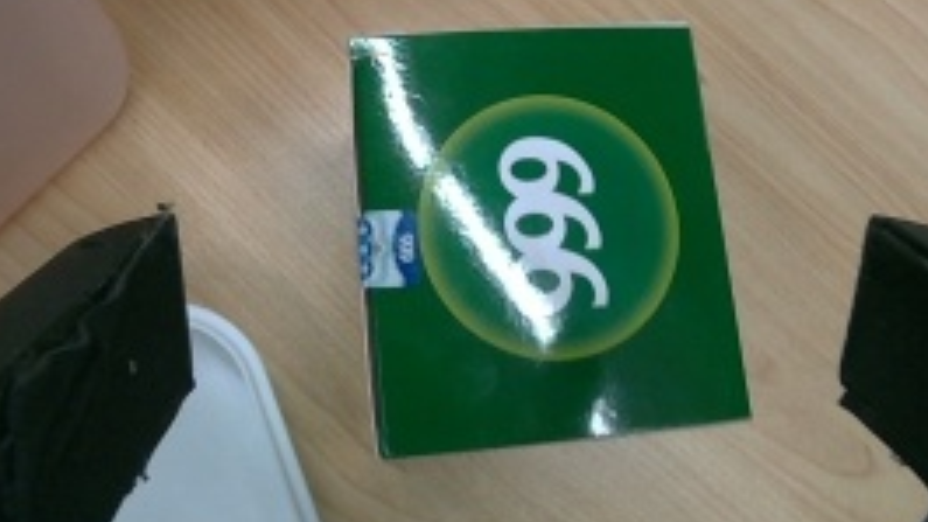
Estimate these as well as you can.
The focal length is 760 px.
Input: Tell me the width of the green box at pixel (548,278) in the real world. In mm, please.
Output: approx. 74 mm
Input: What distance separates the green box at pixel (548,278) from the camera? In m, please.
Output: approx. 0.151 m
